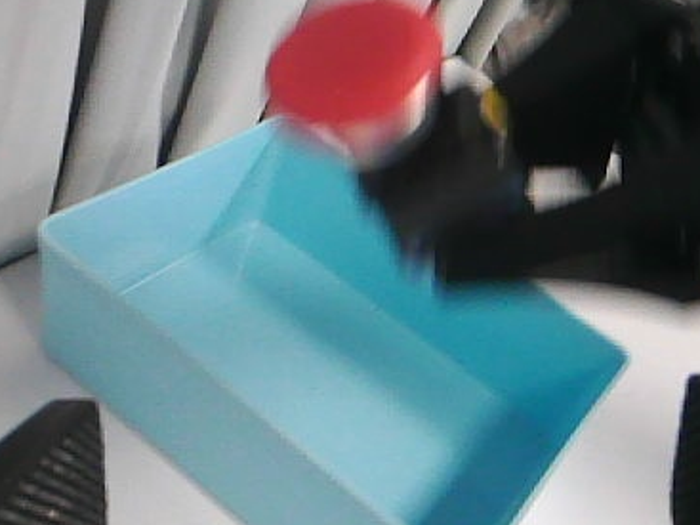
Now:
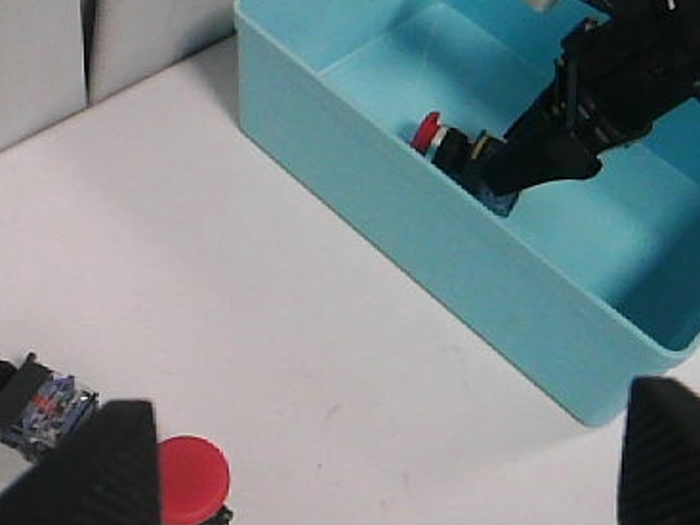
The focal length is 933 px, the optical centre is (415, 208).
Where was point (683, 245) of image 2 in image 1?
[482, 457]
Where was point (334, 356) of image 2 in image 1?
out of view
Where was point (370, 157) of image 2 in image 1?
[175, 378]
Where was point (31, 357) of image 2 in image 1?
out of view
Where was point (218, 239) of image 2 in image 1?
hidden
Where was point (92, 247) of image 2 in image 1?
out of view
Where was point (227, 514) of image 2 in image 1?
out of view
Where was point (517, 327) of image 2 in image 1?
out of view
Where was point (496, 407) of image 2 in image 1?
out of view
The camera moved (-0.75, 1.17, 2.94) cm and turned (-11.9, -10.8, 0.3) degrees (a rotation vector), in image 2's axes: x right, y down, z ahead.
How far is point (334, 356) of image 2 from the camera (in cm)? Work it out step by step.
In image 1: out of view, so can't triangulate
Depth ≈ 51.8 cm
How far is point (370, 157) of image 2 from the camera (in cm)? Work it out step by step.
In image 1: (175, 378)
Lens distortion: small
With the camera's turn undone = (175, 378) rotated by (11.9, 10.8, -0.3) degrees = (359, 180)
Disparity in y = 180 − 157 = 23 px
Pixels from centre = 180 − 208 = -28 px
Depth = (focal length × move down − pixels from centre × move ahead) ÷ disparity = (933 × 1.17 − (-28) × 2.94) ÷ 23 = (1091.61 − (-82.32)) ÷ 23 = 1173.93 ÷ 23 = 51.0 cm
